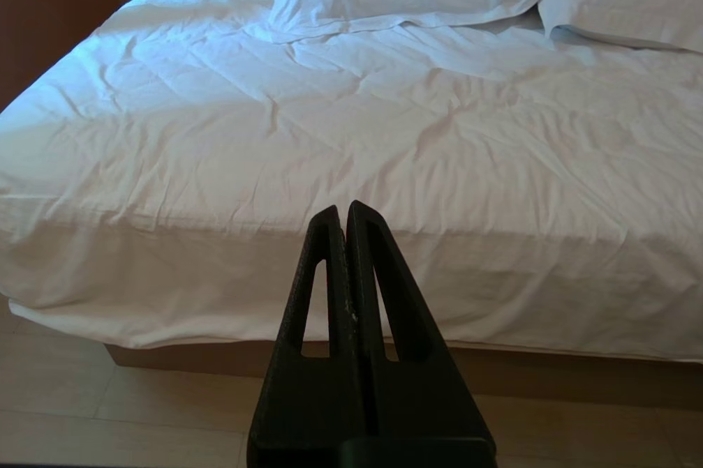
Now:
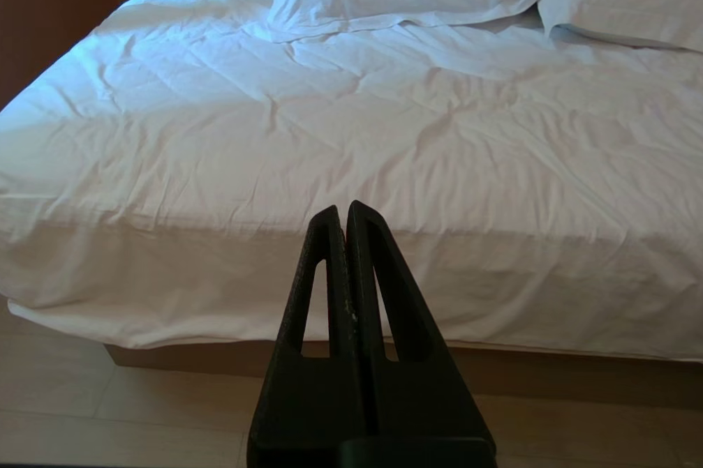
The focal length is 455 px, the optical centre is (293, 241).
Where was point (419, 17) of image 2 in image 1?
[419, 18]
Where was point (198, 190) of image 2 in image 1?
[199, 191]
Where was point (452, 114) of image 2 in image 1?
[452, 114]
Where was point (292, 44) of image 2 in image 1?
[292, 45]
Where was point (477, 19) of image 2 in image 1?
[478, 20]
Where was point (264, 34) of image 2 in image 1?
[264, 35]
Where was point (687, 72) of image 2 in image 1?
[687, 73]
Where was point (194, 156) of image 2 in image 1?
[195, 157]
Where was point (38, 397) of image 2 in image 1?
[39, 397]
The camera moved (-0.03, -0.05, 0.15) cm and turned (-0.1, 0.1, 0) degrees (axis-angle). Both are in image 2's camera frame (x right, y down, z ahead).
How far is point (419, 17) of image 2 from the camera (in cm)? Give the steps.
Match in image 1: (419, 18)
Lens distortion: small
Corrected for the turn = (419, 18) rotated by (0.1, -0.1, 0) degrees = (418, 17)
Disparity in x = 418 - 419 = -1 px, too small to triangulate
Estimated depth ~ 108.0 cm
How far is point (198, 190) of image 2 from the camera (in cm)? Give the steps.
Match in image 1: (199, 191)
Lens distortion: small
Corrected for the turn = (199, 191) rotated by (0.1, -0.1, 0) degrees = (198, 190)
Disparity in x = 198 - 198 = 0 px, too small to triangulate
Estimated depth ~ 67.1 cm
